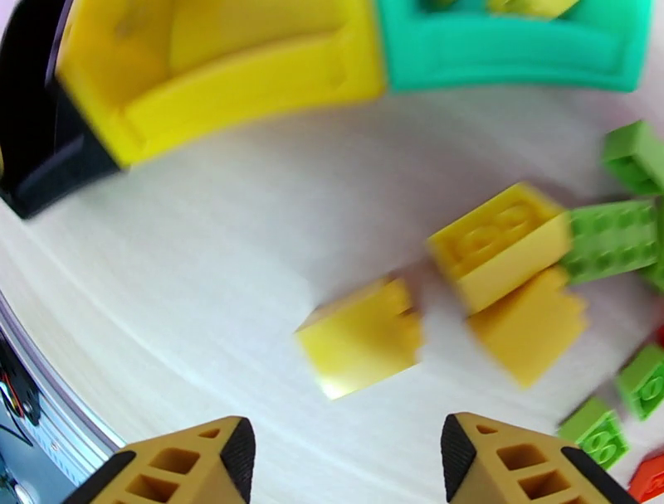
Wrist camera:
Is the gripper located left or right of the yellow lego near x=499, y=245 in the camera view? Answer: Left.
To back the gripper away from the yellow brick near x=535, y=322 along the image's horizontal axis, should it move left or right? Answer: Left.
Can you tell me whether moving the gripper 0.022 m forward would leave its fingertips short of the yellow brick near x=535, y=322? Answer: Yes.
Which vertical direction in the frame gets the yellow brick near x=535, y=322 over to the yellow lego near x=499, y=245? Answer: Up.
